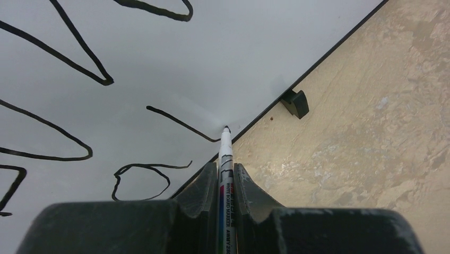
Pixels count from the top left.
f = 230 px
Question: How wide is the little black feet at x=295, y=102, so I know how far to open the claw?
Answer: 2.9 cm

Question: Tell me which of the little black feet at x=295, y=102 and the whiteboard marker at x=225, y=159 sits nearer to the lens.
A. the little black feet B. the whiteboard marker
Answer: B

